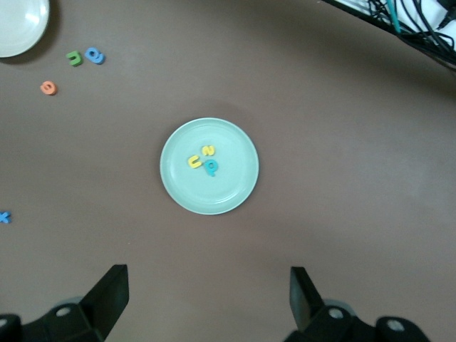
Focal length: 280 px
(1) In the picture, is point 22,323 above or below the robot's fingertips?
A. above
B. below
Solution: B
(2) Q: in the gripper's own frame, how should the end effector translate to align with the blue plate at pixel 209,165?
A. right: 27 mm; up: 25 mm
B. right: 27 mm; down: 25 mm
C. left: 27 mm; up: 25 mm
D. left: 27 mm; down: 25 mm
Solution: C
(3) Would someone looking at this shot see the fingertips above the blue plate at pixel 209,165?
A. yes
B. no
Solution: B
